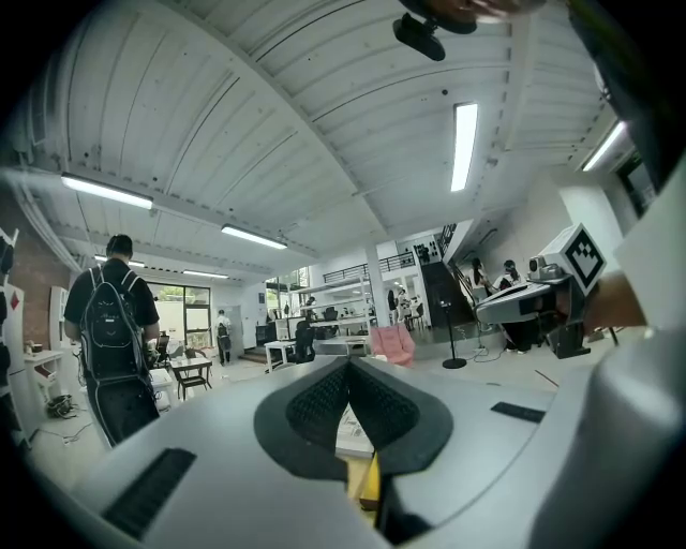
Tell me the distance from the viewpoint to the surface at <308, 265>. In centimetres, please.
Roughly 455.0 centimetres.

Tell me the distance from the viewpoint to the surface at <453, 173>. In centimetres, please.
Roughly 142.4 centimetres.

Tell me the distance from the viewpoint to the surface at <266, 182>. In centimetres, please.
Roughly 178.5 centimetres.

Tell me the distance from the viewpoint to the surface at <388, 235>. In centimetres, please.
Roughly 346.1 centimetres.

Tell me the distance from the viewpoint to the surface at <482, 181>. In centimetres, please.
Roughly 201.3 centimetres.

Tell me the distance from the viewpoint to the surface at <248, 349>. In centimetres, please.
Roughly 481.8 centimetres.

